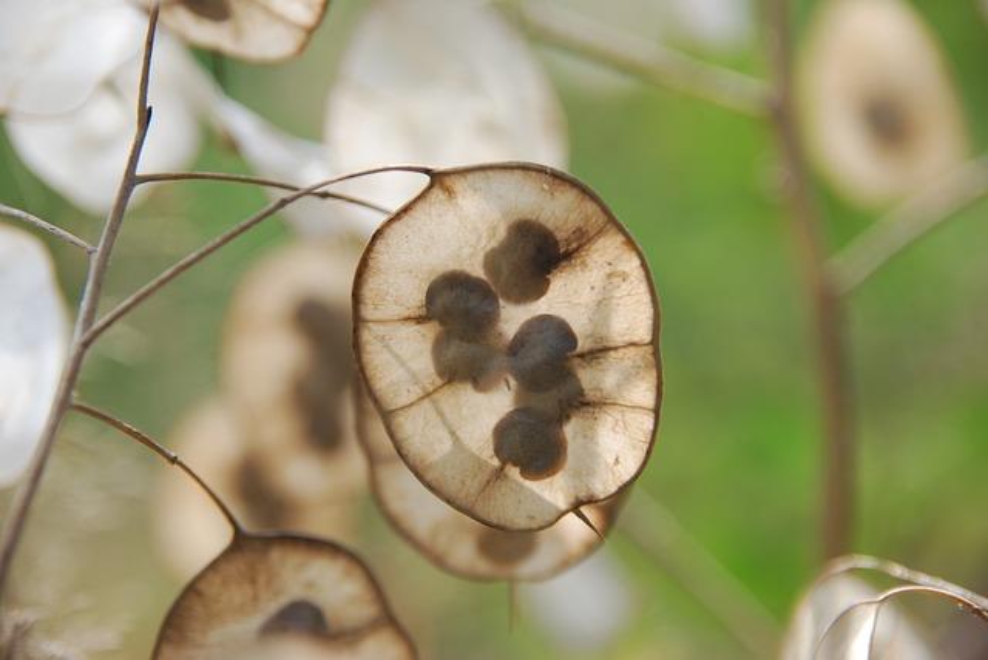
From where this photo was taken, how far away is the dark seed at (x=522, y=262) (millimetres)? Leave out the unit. 193
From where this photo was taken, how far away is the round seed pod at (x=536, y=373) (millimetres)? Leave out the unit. 193
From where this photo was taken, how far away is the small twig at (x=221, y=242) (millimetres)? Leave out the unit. 188
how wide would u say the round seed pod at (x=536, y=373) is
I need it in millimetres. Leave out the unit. 30
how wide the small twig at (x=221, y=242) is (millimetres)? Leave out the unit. 1
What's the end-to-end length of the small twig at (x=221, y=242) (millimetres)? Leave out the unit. 38
